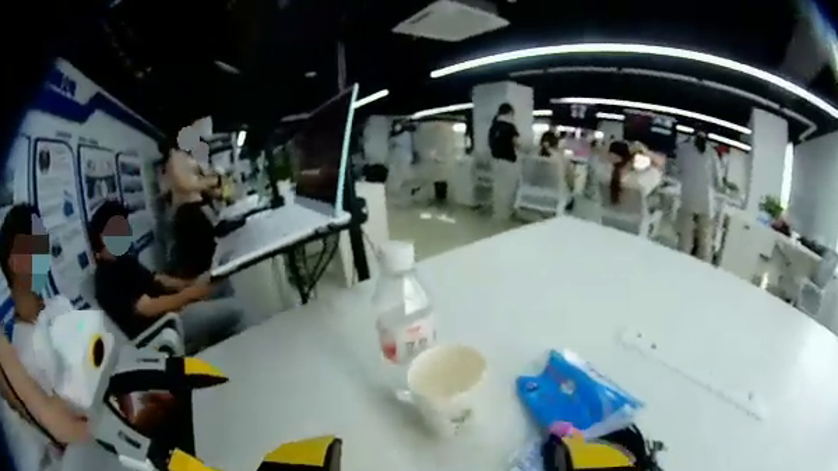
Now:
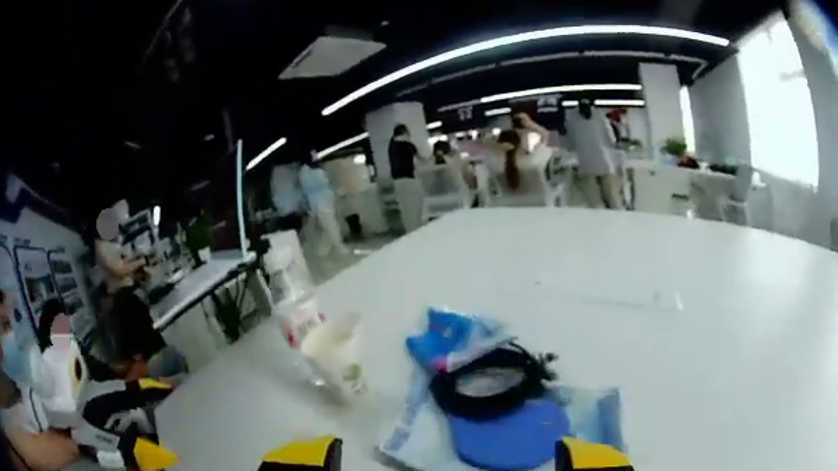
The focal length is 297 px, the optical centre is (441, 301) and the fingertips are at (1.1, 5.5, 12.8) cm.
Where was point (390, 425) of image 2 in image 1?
out of view
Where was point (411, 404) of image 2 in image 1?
[520, 468]
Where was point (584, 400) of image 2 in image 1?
out of view
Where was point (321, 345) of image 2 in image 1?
[433, 378]
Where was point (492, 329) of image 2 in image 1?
[618, 401]
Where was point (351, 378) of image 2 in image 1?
[459, 420]
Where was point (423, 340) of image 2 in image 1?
[538, 387]
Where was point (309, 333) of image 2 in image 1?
[418, 355]
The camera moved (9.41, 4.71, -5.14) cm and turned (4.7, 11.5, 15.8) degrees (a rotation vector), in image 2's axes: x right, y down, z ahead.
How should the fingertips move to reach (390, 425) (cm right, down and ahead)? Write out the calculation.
Match in image 1: out of view, so can't triangulate
Depth ≈ 28.0 cm
Right of the camera ≈ -5.2 cm
Down from the camera ≈ 12.6 cm
Offset = (right, down, depth) − fingertips = (-5.2, 12.6, 28.0) − (1.1, 5.5, 12.8) = (-6.3, 7.1, 15.2) cm
Is that point where the fingertips would close? no
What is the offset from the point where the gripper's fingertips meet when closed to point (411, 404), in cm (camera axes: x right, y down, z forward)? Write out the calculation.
Match in image 1: (520, 468)
Lens distortion: too large to triangulate
Depth ≈ 27.6 cm
Right of the camera ≈ -3.0 cm
Down from the camera ≈ 10.1 cm
Offset = (right, down, depth) − fingertips = (-3.0, 10.1, 27.6) − (1.1, 5.5, 12.8) = (-4.1, 4.6, 14.8) cm
Is that point where the fingertips would close? no
